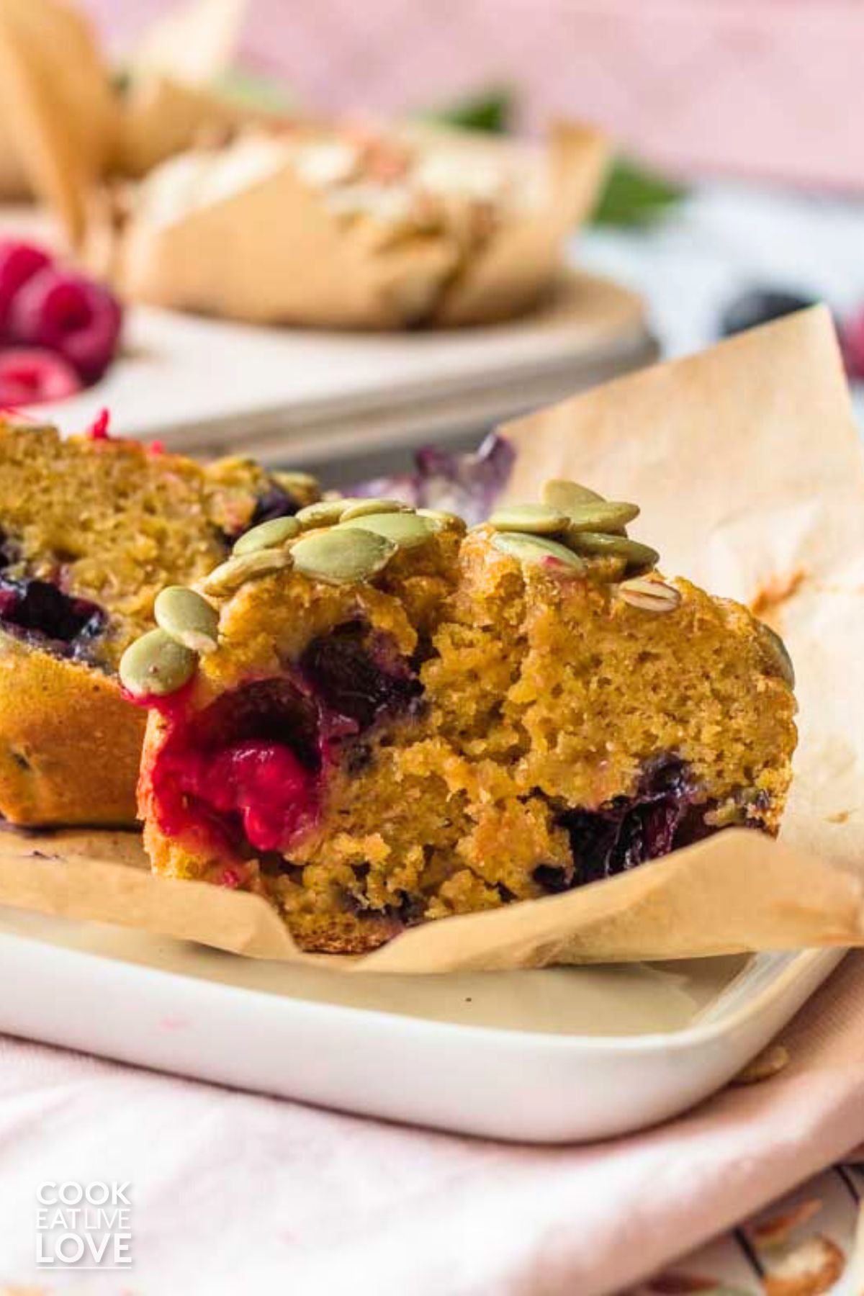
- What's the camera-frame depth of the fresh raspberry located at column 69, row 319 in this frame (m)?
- 0.544 m
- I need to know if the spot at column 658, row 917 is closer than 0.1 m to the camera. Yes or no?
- No
